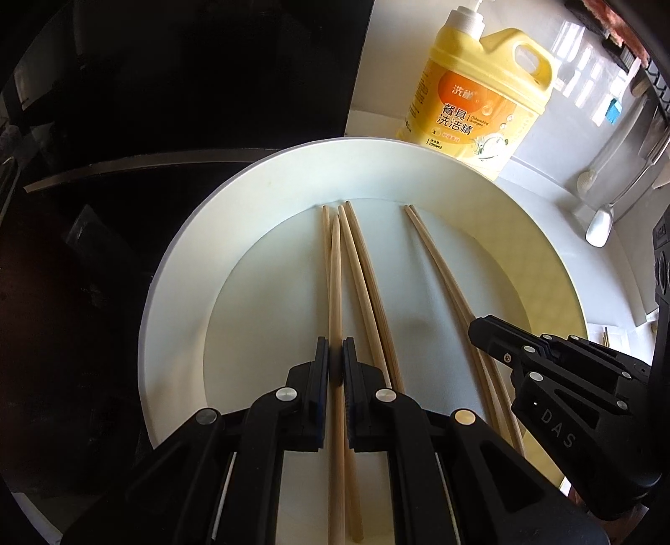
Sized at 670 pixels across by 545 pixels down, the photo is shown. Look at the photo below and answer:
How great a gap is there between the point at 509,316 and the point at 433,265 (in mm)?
86

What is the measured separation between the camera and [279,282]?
6.48 inches

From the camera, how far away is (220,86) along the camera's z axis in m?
0.173

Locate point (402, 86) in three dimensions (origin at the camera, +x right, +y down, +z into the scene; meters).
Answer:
(0.082, -0.236, 0.239)

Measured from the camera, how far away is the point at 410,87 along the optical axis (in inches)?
9.42

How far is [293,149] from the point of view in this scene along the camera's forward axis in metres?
0.144

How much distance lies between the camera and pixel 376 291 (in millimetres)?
166

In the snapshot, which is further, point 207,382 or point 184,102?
point 184,102

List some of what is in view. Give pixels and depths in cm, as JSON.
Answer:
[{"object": "yellow dish-detergent jug", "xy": [481, 97], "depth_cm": 16.2}, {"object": "white round basin", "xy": [176, 268], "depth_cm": 10.7}]

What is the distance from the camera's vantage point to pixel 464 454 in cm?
5.1

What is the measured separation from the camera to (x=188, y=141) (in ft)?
0.737

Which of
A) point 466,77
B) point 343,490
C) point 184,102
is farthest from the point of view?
point 184,102

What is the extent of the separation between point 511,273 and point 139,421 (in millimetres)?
298

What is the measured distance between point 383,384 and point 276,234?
131 millimetres

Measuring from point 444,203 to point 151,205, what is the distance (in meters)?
0.287

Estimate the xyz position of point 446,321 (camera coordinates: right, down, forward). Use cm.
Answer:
(7.9, 2.9, 16.9)

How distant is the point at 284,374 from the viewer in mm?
140
